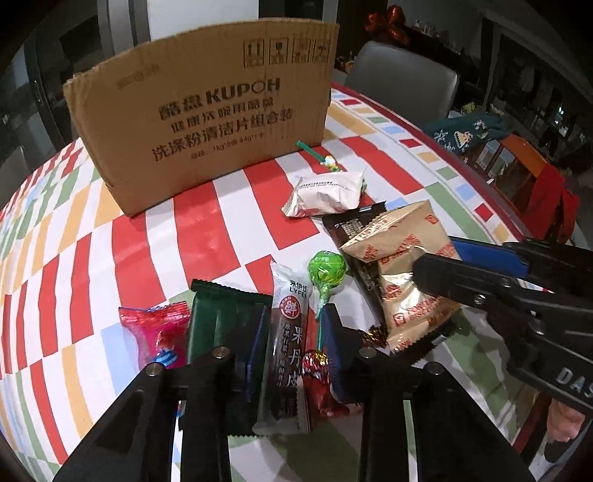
the pink candy at [159, 334] depth estimate - 10.4 cm.
the green lollipop at [326, 271] z distance from camera - 14.1 cm.
farther one between the white snack bag at [326, 193] and the dark green packet at [222, 326] - The white snack bag.
closer to camera (the red foil candy at [319, 375] vs the point at [480, 234]) - The red foil candy at [319, 375].
range to the point at [327, 417] - 9.8 cm.
depth reading for the point at [217, 87] - 13.5 cm.
